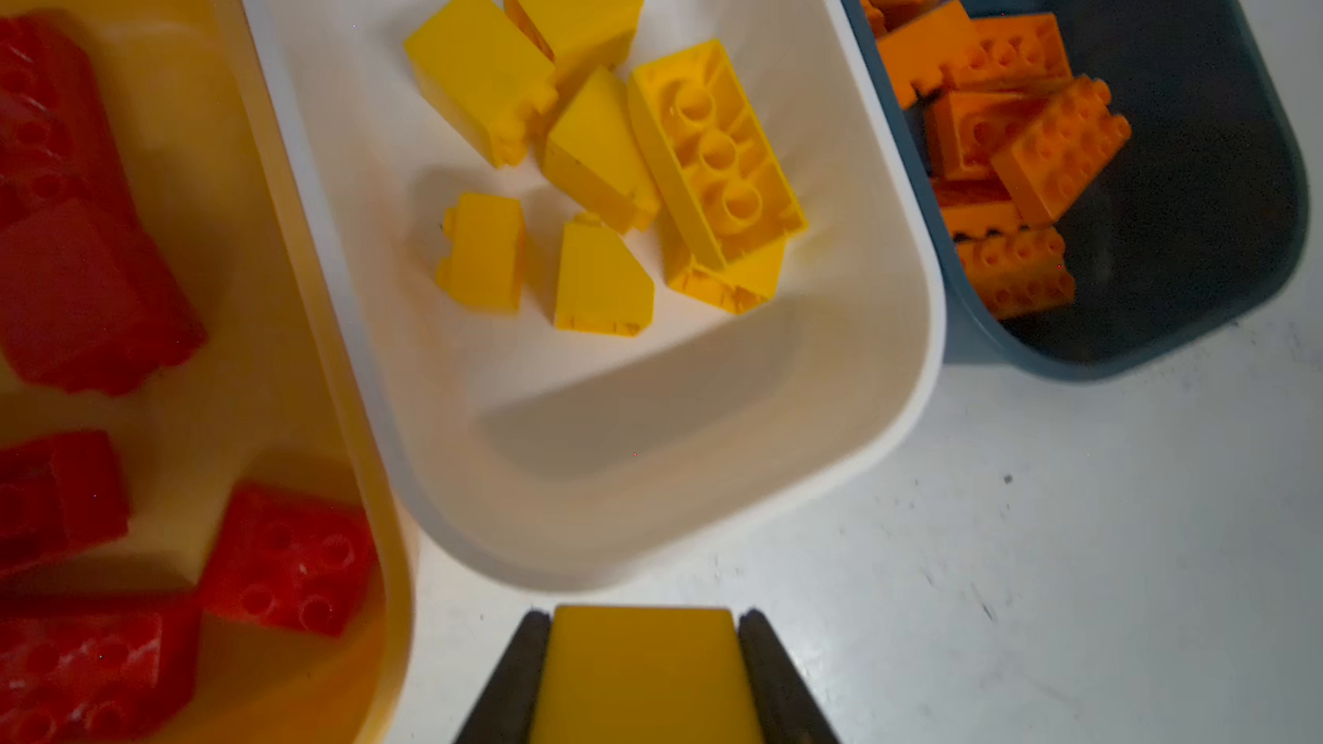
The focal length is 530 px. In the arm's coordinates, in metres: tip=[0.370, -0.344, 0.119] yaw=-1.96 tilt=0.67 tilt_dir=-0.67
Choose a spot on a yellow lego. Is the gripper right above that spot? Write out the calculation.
Yellow lego: at (646, 705)
Where the gripper would land: (641, 631)
Gap right in the image ≈ -0.003 m
Gap up in the image ≈ -0.002 m
Image right, in the arm's axes = (cos(yaw), sin(yaw)) = (cos(-1.96), sin(-1.96)) = (-0.379, -0.925)
Image up, in the arm's axes = (-sin(yaw), cos(yaw)) = (0.925, -0.379)
Move = gap right × image right + gap up × image up = -0.003 × (-0.379, -0.925) + (-0.002) × (0.925, -0.379) = (-0.001, 0.004) m
New position = tip + move = (0.370, -0.344) + (-0.001, 0.004) = (0.369, -0.340) m
Length of the move = √((-0.001)² + 0.004²) = 0.004 m
Lined up (within 0.02 m)? 0.004 < 0.02, so yes
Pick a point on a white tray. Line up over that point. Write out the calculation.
White tray: at (878, 295)
Where the gripper would land: (641, 631)
Gap right in the image ≈ 0.092 m
Gap up in the image ≈ 0.074 m
Image right, in the arm's axes = (cos(yaw), sin(yaw)) = (cos(-1.96), sin(-1.96)) = (-0.379, -0.925)
Image up, in the arm's axes = (-sin(yaw), cos(yaw)) = (0.925, -0.379)
Move = gap right × image right + gap up × image up = 0.092 × (-0.379, -0.925) + 0.074 × (0.925, -0.379) = (0.034, -0.113) m
New position = tip + move = (0.370, -0.344) + (0.034, -0.113) = (0.404, -0.457) m
Length of the move = √(0.034² + (-0.113)²) = 0.118 m
Lined up already (within 0.02 m)? 0.118 ≥ 0.02, so no
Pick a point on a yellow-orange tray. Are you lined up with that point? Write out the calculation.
Yellow-orange tray: at (335, 359)
Where the gripper would land: (641, 631)
Gap right in the image ≈ -0.066 m
Gap up in the image ≈ 0.050 m
Image right, in the arm's axes = (cos(yaw), sin(yaw)) = (cos(-1.96), sin(-1.96)) = (-0.379, -0.925)
Image up, in the arm's axes = (-sin(yaw), cos(yaw)) = (0.925, -0.379)
Move = gap right × image right + gap up × image up = -0.066 × (-0.379, -0.925) + 0.050 × (0.925, -0.379) = (0.071, 0.042) m
New position = tip + move = (0.370, -0.344) + (0.071, 0.042) = (0.441, -0.302) m
Length of the move = √(0.071² + 0.042²) = 0.082 m
Lined up (within 0.02 m)? 0.082 ≥ 0.02, so no
